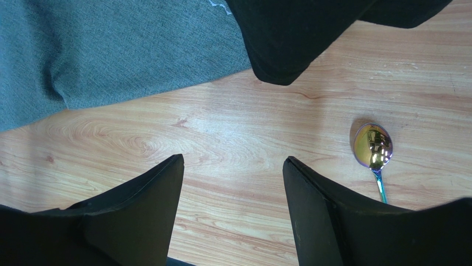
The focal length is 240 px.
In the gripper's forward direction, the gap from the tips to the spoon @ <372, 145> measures 50 mm.
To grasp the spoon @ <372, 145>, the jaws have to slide right.
